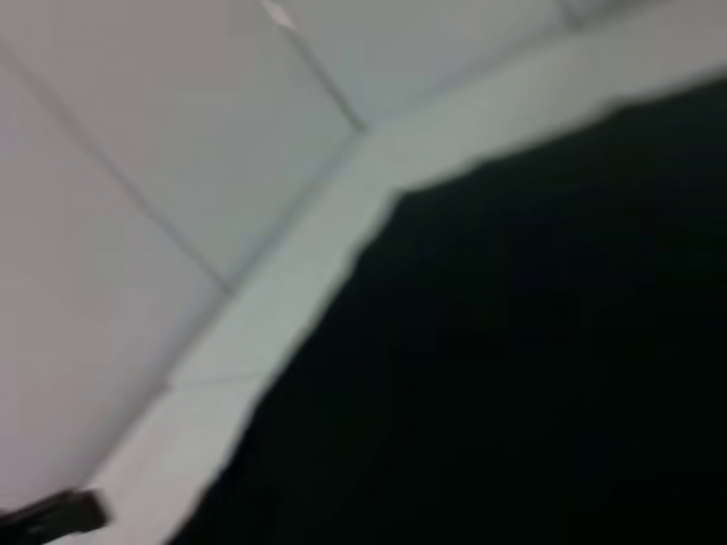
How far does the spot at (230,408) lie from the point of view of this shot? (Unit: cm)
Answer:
74 centimetres
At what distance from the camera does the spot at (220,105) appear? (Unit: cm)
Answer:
102 centimetres
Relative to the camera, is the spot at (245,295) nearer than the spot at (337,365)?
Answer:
no
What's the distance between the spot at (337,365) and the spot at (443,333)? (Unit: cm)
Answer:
12 centimetres
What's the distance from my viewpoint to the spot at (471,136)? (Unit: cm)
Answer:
93 centimetres
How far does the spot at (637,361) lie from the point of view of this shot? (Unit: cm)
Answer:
41 centimetres
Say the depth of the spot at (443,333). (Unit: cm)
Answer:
57 centimetres
